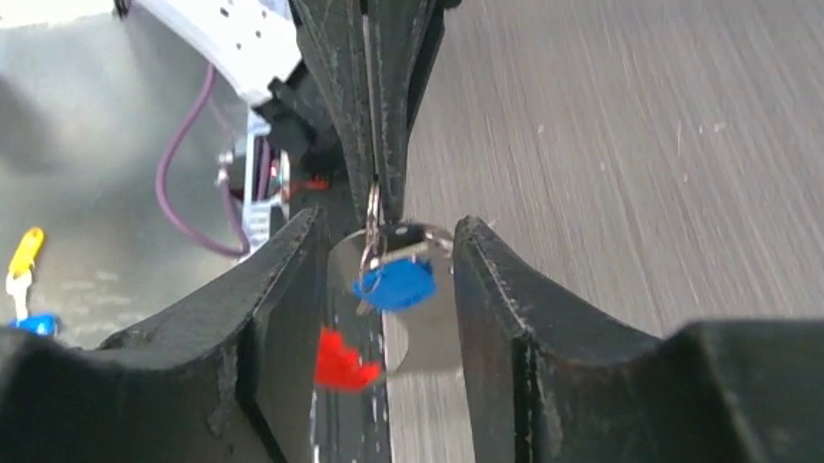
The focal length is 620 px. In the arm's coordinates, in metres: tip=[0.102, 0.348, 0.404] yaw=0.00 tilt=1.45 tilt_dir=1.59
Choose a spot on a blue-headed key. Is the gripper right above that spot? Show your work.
Blue-headed key: pixel (395, 285)
Going straight down, the gripper lands at: (407, 298)
Offset right in the image ≈ -0.004 m
Offset up in the image ≈ 0.004 m
Image right, in the arm's axes = (cos(yaw), sin(yaw)) = (cos(0.00), sin(0.00)) = (1.000, 0.000)
Image up, in the arm's axes = (-sin(yaw), cos(yaw)) = (0.000, 1.000)
Move = offset right × image right + offset up × image up = -0.004 × (1.000, 0.000) + 0.004 × (0.000, 1.000) = (-0.004, 0.004) m
New position = tip + move = (0.102, 0.348) + (-0.004, 0.004) = (0.098, 0.352) m
Length of the move = √((-0.004)² + 0.004²) = 0.006 m
Lined up (within 0.02 m)? 0.006 < 0.02, so yes
